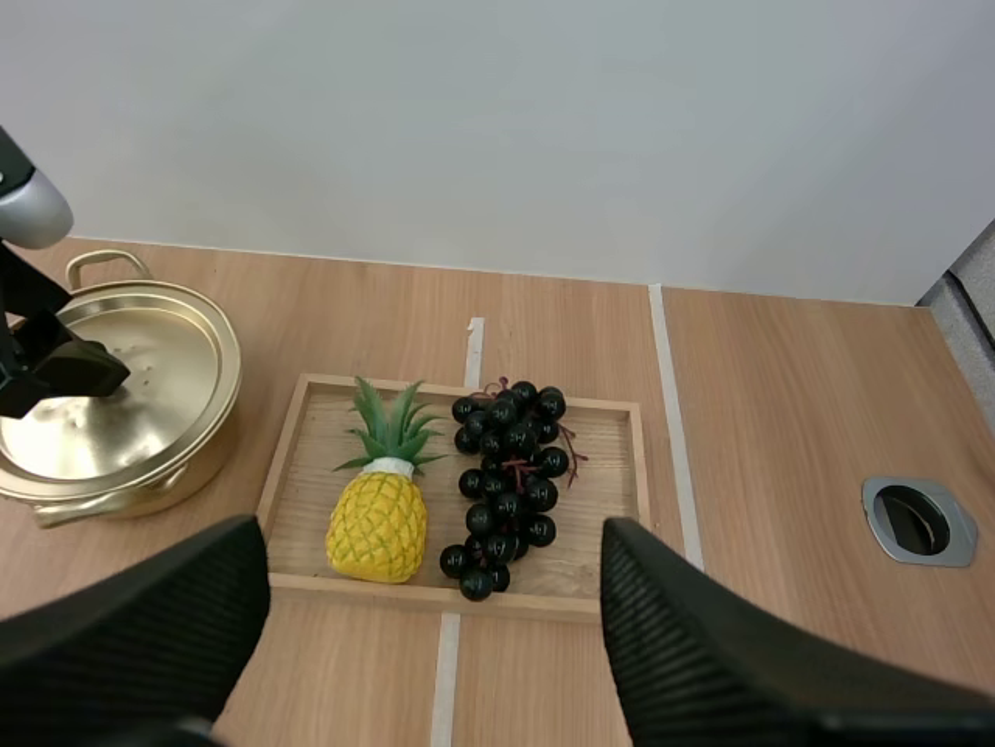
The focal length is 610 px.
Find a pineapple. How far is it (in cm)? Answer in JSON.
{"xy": [375, 540], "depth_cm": 34.6}
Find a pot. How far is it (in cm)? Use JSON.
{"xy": [129, 452], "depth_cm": 36.1}
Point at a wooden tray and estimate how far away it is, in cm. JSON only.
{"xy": [554, 582], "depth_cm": 39.4}
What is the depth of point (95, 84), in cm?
43.4
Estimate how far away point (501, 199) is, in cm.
50.0
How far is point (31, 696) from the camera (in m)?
0.06
